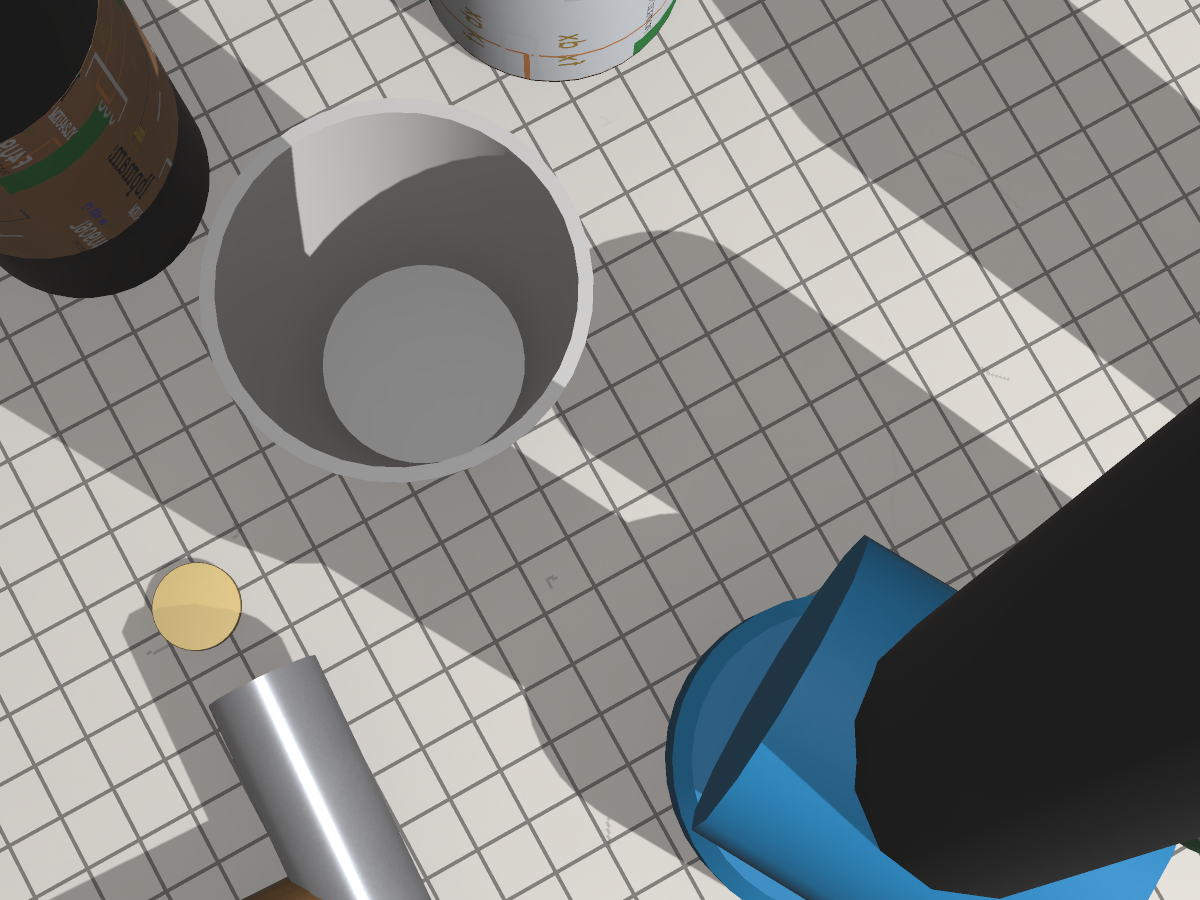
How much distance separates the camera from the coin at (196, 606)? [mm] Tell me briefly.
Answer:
The depth at the coin at (196, 606) is 444 millimetres.
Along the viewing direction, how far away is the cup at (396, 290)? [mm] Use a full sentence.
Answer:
The picture puts the cup at (396, 290) at a depth of 454 millimetres.
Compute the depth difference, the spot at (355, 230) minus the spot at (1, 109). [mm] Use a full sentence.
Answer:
The spot at (355, 230) sits deeper in the scene than the spot at (1, 109), by 95 millimetres.
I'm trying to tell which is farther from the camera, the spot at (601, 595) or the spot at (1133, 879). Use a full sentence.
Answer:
Between the spot at (601, 595) and the spot at (1133, 879), the greater distance from the camera belongs to the spot at (601, 595).
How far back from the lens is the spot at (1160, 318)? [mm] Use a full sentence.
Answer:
Relative to the camera, the spot at (1160, 318) sits at a depth of 462 millimetres.
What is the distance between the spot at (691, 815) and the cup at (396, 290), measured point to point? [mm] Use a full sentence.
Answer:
The actual distance between the spot at (691, 815) and the cup at (396, 290) is close to 144 millimetres.
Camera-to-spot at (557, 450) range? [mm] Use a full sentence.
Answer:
Relative to the camera, the spot at (557, 450) sits at a depth of 453 millimetres.
